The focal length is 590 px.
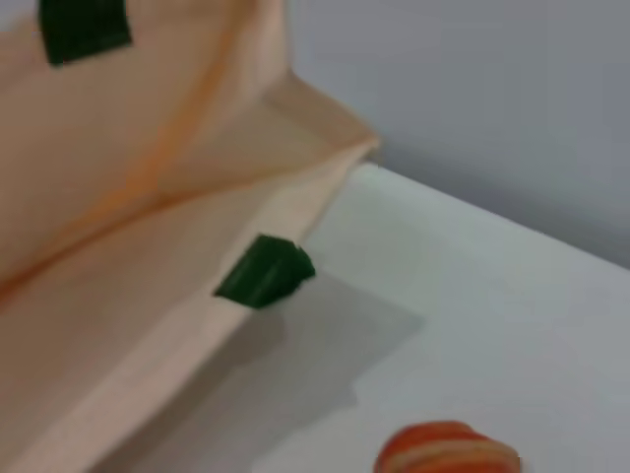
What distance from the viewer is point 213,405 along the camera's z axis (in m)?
0.35

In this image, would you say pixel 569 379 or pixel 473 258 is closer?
pixel 569 379

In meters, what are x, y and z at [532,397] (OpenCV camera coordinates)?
(0.120, 0.091, 0.344)

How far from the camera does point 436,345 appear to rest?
0.38 m

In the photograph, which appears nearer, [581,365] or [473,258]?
[581,365]

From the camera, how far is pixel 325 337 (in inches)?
15.57

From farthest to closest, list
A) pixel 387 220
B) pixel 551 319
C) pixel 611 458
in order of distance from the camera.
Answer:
pixel 387 220 > pixel 551 319 > pixel 611 458

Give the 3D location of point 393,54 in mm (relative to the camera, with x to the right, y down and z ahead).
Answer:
(61, -155, 508)

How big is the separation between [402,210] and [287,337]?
16.0 cm

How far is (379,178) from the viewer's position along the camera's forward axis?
52.1 centimetres

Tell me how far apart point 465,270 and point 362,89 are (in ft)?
0.70

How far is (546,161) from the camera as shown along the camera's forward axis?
437mm

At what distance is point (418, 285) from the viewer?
16.86 inches

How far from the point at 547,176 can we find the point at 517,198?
0.04 m

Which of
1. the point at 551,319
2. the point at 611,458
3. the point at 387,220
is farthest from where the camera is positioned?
the point at 387,220

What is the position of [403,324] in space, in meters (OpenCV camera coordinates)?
(0.054, 0.058, 0.399)

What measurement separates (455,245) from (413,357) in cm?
11.7

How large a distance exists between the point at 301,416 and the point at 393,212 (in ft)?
0.67

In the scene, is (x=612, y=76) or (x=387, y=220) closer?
(x=612, y=76)

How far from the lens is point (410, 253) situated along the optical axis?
1.496 feet

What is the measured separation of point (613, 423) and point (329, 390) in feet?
0.52

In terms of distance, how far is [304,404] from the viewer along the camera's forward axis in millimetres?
353

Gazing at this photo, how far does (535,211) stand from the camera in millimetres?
469
